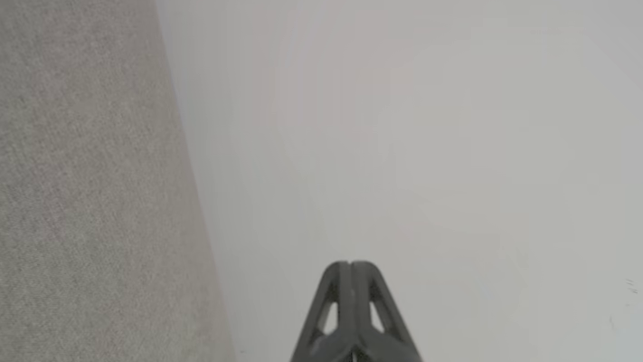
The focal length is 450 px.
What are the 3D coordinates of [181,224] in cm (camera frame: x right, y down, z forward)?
(-11.4, 3.6, 37.1)

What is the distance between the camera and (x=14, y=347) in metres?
0.187

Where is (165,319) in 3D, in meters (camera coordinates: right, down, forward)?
(-0.113, 0.100, 0.326)

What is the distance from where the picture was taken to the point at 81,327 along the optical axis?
0.231m

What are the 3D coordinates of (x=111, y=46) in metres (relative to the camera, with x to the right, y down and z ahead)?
(-0.127, -0.082, 0.284)

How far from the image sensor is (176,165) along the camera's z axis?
38.1cm

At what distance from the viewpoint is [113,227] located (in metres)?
0.266

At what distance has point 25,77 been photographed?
0.207 meters

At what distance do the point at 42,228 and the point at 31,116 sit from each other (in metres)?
0.051

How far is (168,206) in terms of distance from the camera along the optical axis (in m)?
0.350

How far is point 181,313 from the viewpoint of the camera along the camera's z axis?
356 mm

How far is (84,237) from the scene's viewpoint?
23.9 centimetres

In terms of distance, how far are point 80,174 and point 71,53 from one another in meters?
0.062

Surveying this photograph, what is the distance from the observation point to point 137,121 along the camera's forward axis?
1.013 feet
